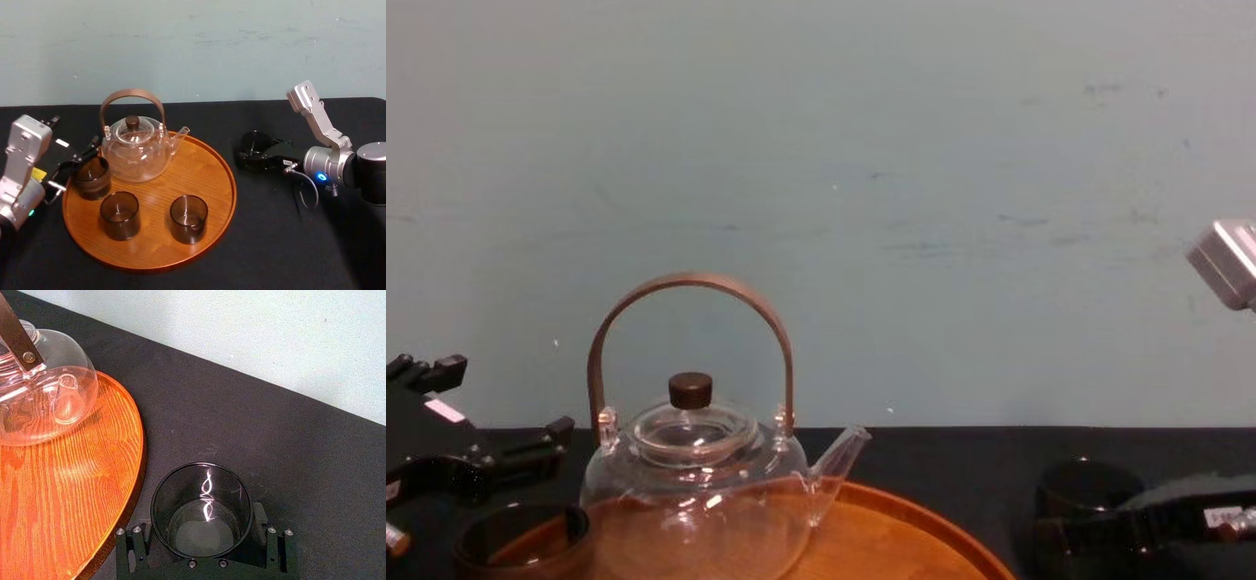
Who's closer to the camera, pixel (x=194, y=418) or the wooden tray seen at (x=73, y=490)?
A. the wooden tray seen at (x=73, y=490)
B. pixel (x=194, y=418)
A

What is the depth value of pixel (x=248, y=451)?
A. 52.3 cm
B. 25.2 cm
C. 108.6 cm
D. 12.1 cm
B

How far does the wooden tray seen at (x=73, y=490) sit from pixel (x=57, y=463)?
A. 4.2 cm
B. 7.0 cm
A

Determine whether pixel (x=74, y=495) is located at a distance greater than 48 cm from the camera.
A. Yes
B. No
B

